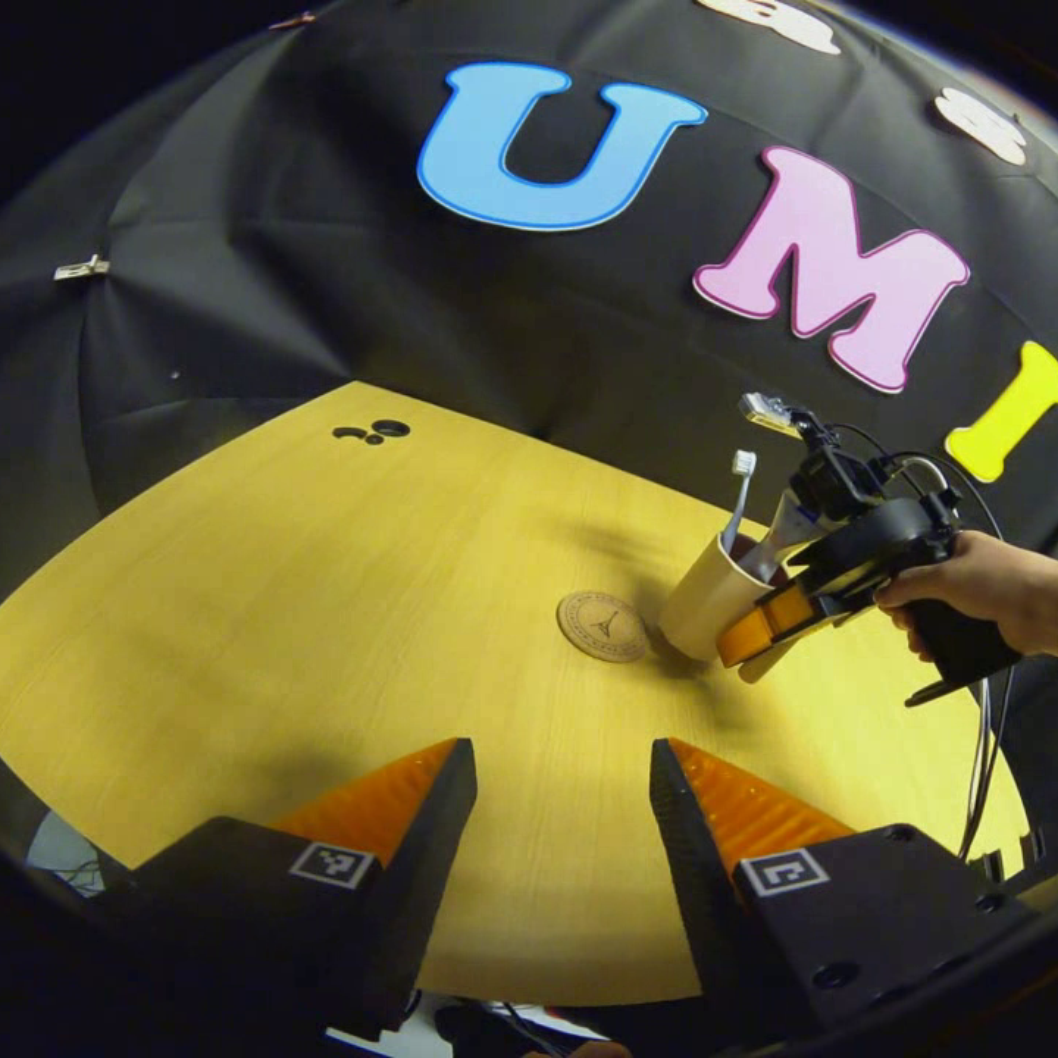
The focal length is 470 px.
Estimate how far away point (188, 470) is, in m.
0.36
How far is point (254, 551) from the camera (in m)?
0.33
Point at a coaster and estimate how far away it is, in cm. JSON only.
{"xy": [597, 619], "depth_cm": 41.8}
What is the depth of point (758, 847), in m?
0.08
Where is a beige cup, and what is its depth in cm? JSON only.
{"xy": [714, 597], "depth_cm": 34.6}
